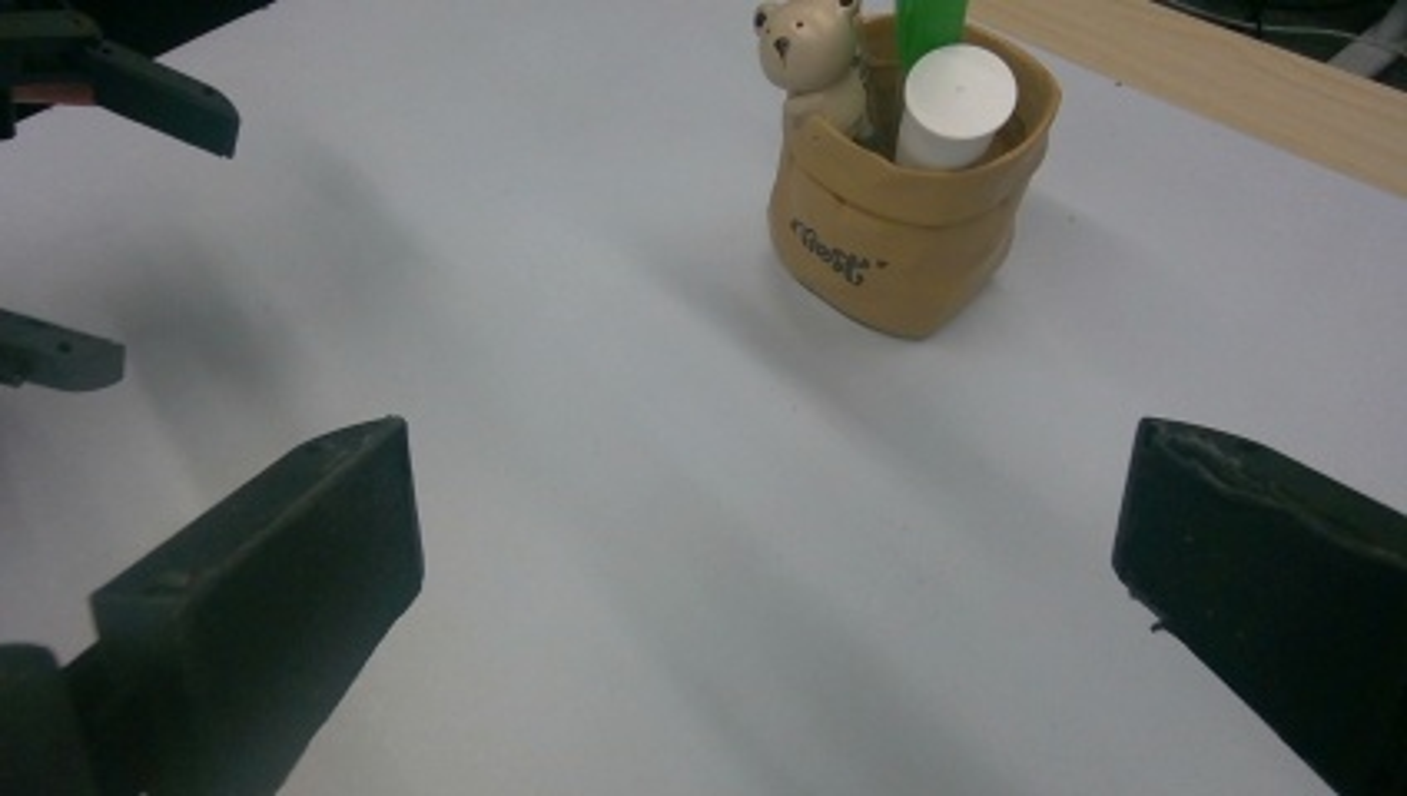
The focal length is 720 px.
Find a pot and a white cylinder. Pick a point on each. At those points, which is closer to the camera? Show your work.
Pot: pixel (894, 233), depth ≈ 21.4 cm
White cylinder: pixel (950, 104), depth ≈ 17.8 cm
Compare the depths: 17.8 < 21.4
Answer: white cylinder
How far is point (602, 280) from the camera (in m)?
0.288
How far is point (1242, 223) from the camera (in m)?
0.269
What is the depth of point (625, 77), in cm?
35.9
